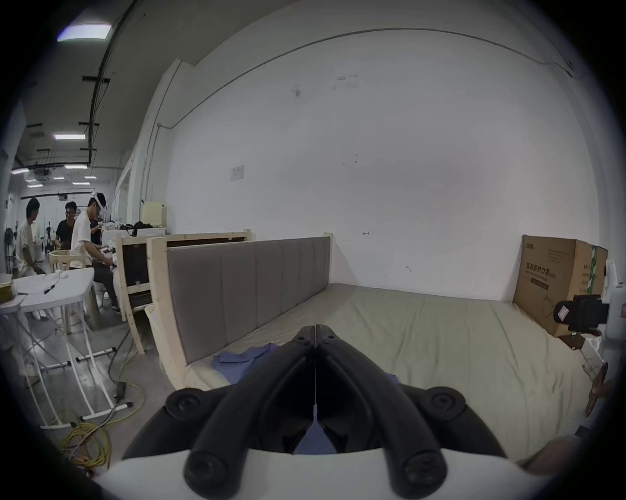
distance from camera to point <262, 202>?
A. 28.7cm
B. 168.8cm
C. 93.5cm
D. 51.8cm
B
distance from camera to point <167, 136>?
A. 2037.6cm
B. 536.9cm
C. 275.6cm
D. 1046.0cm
C
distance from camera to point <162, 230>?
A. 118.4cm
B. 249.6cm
B
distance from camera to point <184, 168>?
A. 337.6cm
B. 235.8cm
B
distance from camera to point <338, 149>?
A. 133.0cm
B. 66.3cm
A
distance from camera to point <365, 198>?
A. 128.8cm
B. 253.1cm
A
